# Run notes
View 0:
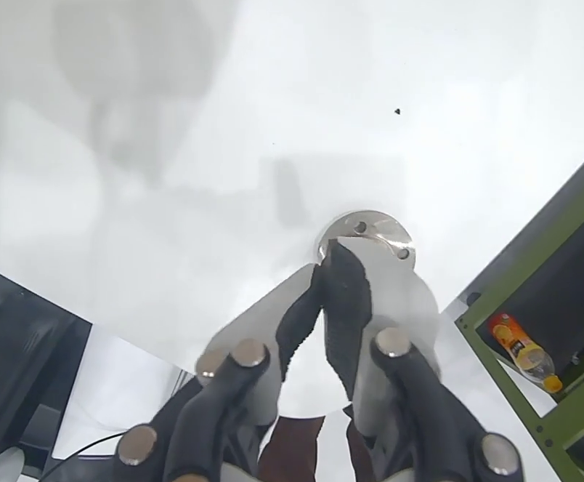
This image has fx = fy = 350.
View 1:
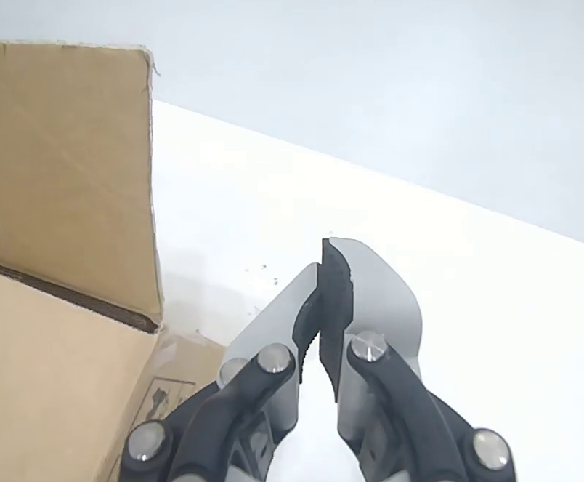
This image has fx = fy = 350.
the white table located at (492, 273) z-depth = 11.9 inches
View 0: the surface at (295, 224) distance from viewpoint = 7.9 inches
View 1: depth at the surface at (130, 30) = 65.6 inches
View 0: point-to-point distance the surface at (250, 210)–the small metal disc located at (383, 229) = 2.9 inches
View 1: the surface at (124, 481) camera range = 2.5 inches
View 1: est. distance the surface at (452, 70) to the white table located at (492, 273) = 46.4 inches
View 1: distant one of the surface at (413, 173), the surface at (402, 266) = the surface at (413, 173)
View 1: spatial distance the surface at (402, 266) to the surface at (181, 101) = 51.7 inches
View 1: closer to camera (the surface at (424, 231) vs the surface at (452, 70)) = the surface at (424, 231)
